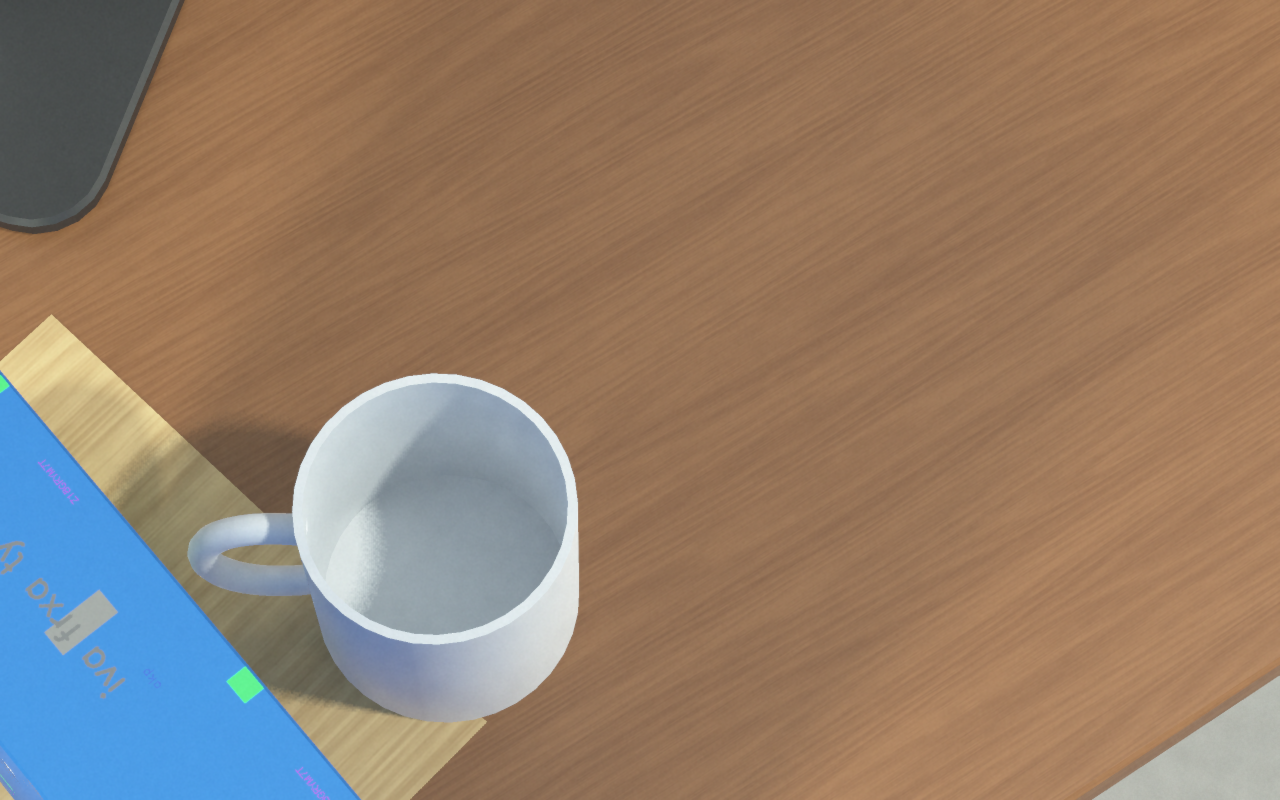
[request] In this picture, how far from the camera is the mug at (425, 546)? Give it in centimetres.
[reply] 111.4 cm
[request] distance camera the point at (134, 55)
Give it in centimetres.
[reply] 116.9 cm
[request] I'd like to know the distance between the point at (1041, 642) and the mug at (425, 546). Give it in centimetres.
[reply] 20.8 cm
